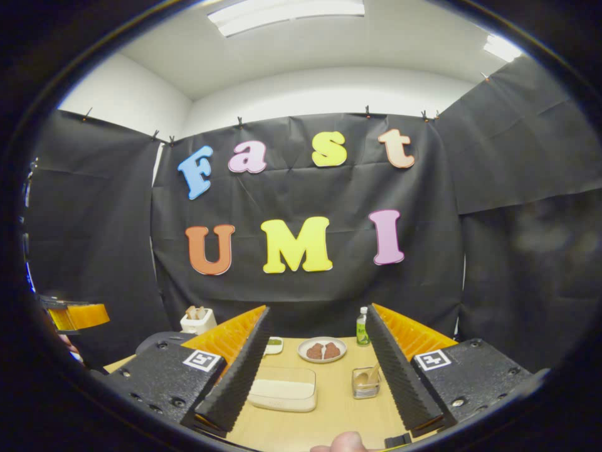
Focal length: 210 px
| point (409, 291)/point (192, 139) closer to camera | point (409, 291) |
| d(point (335, 272), point (375, 211)) | 41.8 cm |
| 3D distance between point (289, 163) and point (235, 169) | 32.5 cm |
| lens-to-point (375, 211) distance | 101.6 cm |
| camera-to-point (335, 272) distance | 99.1 cm |
